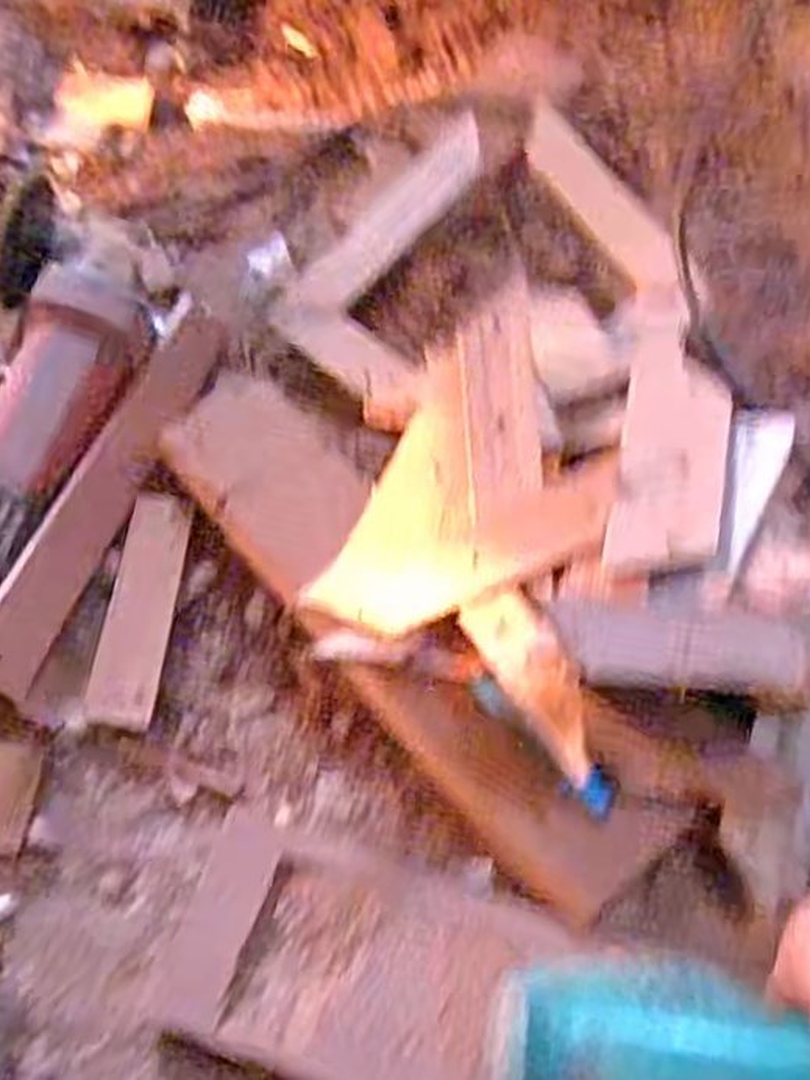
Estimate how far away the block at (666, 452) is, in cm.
53.0
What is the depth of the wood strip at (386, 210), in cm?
71.8
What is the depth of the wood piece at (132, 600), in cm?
57.5
